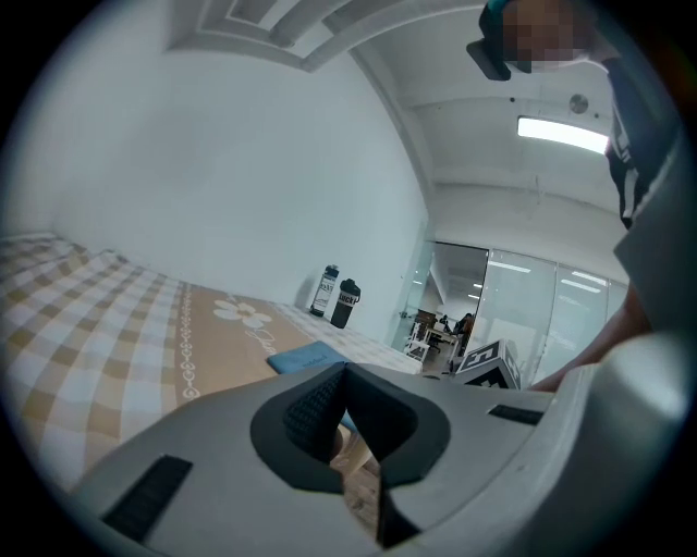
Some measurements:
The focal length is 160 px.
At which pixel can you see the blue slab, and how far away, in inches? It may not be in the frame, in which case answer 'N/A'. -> 308,357, 12.0 in
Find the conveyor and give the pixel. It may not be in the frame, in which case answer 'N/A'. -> N/A
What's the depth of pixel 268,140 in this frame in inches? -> 20.3
